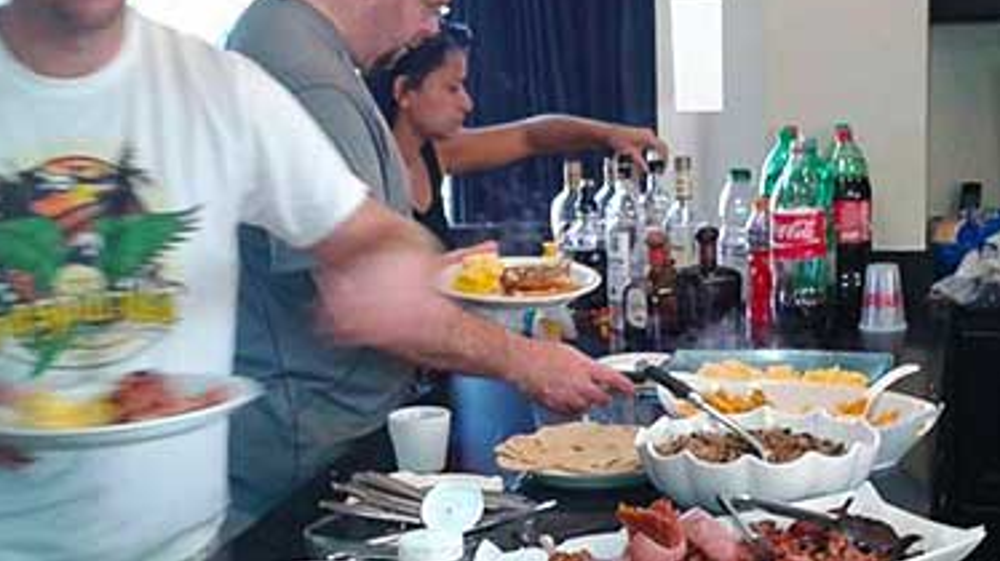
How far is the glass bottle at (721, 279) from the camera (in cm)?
294.1
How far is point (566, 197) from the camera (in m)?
2.98
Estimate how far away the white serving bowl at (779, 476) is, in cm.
168.8
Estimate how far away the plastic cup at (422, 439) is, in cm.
182.7
